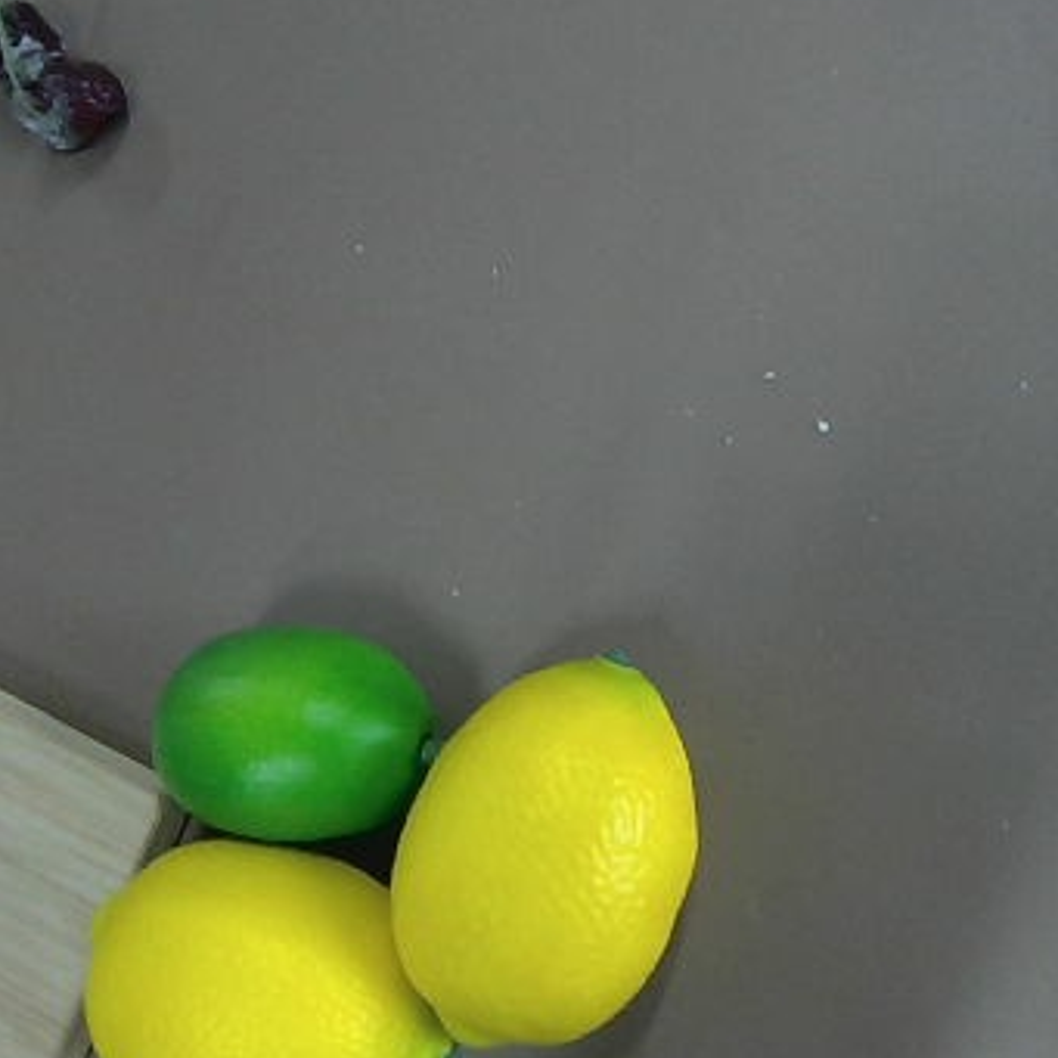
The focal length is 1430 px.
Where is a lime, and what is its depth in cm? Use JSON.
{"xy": [293, 730], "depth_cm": 33.8}
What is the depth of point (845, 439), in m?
0.367
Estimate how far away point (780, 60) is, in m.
0.383
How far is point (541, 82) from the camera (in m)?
0.396
